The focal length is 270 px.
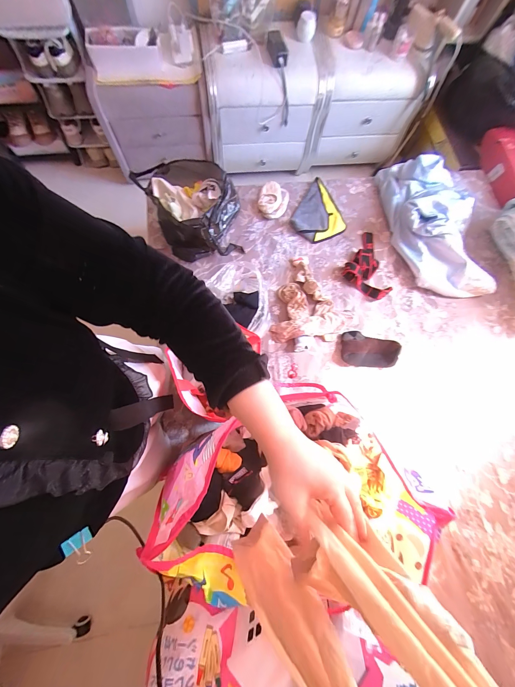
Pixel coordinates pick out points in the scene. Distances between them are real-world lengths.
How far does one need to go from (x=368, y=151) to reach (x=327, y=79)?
45.0 centimetres

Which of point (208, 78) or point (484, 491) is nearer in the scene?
point (484, 491)

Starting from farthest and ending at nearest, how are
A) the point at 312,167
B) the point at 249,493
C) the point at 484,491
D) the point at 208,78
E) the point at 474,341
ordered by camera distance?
the point at 312,167
the point at 208,78
the point at 474,341
the point at 484,491
the point at 249,493

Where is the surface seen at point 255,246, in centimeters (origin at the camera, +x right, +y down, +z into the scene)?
(-0.9, -36.1, 99.4)

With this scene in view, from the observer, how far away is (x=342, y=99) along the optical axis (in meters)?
1.21

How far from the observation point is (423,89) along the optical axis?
122.9cm

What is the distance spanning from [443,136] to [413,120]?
180mm

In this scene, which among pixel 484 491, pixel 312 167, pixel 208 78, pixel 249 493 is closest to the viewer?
pixel 249 493

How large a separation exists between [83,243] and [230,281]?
51.9cm

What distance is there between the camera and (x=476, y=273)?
0.96 metres

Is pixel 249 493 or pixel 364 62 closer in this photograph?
pixel 249 493

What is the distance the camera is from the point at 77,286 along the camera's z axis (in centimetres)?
26.8

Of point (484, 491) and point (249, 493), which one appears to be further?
point (484, 491)

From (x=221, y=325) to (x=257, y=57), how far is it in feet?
4.37

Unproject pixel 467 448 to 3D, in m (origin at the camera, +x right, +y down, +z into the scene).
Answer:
(0.704, 0.352, 0.891)

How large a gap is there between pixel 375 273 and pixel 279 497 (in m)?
0.95

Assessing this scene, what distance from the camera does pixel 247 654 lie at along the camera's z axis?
1.640 feet

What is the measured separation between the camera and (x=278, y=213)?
3.398ft

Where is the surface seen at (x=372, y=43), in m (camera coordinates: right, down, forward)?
(0.502, -1.309, 1.159)

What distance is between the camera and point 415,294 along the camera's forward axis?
39.00 inches

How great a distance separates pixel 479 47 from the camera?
1144mm

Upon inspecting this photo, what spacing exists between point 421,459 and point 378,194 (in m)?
1.00

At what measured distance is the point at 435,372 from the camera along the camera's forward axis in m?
0.93
